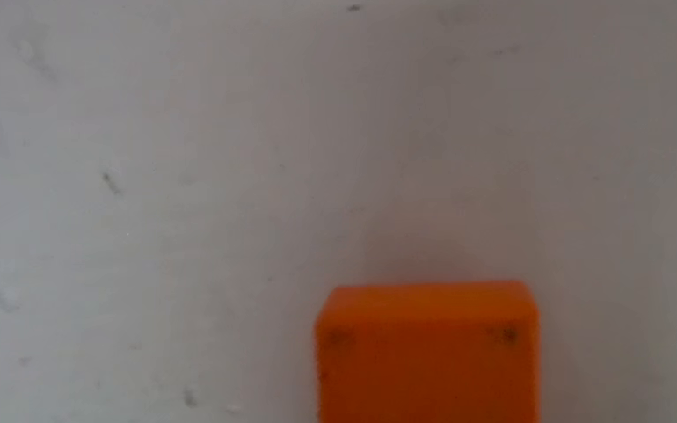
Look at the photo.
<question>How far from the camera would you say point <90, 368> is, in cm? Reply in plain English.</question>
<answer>9.9 cm, roughly.</answer>
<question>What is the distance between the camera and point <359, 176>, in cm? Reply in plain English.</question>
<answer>It's about 9.0 cm away.</answer>
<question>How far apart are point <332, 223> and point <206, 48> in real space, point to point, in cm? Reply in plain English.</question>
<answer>3.0 cm</answer>
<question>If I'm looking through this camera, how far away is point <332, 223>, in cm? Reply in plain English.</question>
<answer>Its depth is about 9.2 cm.</answer>
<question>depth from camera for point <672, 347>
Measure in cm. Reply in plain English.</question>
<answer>8.8 cm, roughly.</answer>
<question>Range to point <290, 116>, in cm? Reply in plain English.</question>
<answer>Roughly 9.0 cm from the viewpoint.</answer>
